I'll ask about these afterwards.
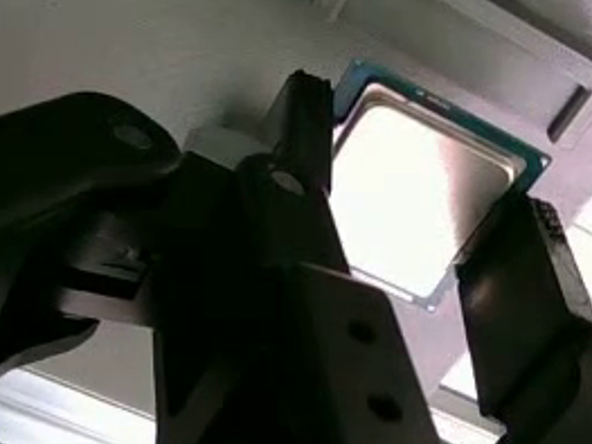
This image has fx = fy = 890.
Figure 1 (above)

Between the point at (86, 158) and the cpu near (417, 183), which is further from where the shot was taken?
The cpu near (417, 183).
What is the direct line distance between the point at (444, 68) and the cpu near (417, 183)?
Approximately 3.1 cm.
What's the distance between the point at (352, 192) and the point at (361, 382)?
Approximately 6.9 cm.
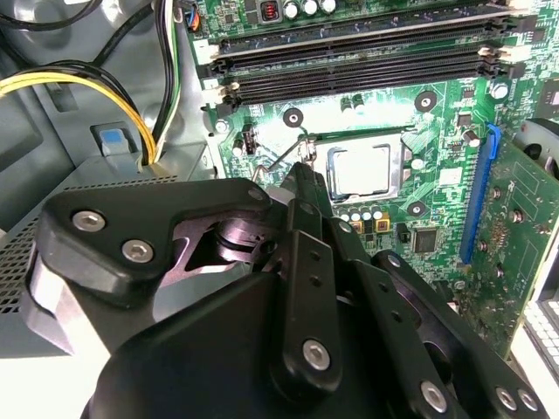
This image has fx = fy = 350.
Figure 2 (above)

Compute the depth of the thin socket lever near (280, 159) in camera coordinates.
Approximately 21.8 cm.
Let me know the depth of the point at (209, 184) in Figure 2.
Approximately 10.7 cm.
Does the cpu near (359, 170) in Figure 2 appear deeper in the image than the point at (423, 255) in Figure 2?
No.
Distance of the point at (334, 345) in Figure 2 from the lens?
Approximately 6.7 cm.
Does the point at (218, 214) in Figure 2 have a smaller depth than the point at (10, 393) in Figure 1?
Yes.
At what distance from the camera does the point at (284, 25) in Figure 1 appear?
Approximately 17.3 cm.
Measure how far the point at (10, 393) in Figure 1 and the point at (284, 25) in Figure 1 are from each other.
Approximately 13.1 cm.
